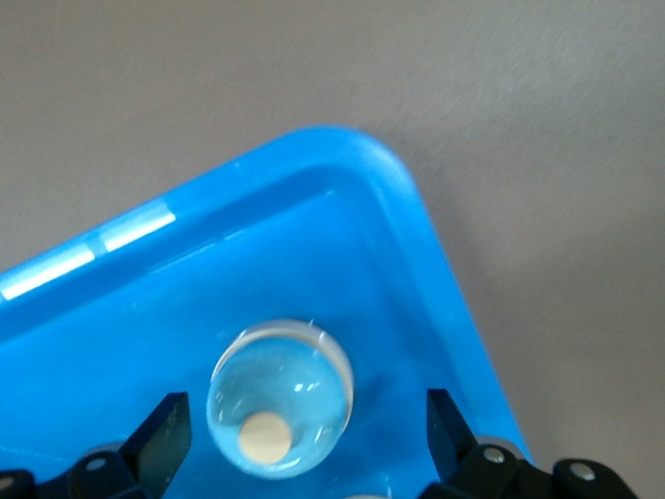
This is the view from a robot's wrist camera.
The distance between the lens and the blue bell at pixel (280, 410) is 15.8 cm.
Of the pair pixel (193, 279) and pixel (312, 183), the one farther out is pixel (193, 279).
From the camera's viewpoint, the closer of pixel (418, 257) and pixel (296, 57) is pixel (418, 257).
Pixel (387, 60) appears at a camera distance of 17.1 cm.
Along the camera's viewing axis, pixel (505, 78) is 16.9 cm out.
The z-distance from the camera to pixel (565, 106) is 16.9 cm.
